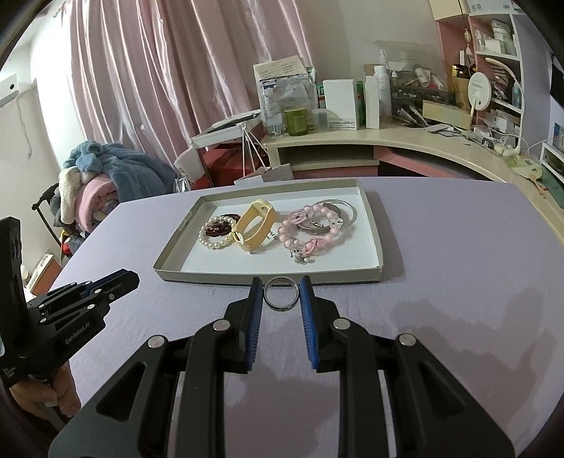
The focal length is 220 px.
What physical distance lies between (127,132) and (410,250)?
1.57 metres

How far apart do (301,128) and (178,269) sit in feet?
2.01

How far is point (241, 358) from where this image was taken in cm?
6.6

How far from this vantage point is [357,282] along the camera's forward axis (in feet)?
0.75

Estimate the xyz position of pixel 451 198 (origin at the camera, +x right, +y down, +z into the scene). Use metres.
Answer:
(0.302, -0.055, 0.298)

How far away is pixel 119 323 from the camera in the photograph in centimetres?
23.2

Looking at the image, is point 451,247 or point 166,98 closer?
point 451,247

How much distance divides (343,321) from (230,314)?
0.05 m

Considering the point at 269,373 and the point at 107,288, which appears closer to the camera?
the point at 107,288

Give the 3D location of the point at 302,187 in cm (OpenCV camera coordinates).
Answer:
(3.6, -7.1, 36.9)

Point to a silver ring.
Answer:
[281, 293]

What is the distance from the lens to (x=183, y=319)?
230 millimetres

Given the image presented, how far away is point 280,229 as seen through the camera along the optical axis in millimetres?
304

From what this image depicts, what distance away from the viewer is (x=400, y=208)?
0.31 m

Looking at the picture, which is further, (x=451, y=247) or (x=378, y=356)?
(x=451, y=247)

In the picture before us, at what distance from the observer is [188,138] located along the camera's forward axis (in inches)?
40.03

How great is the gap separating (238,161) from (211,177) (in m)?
0.12

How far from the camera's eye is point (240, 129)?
2.119 feet
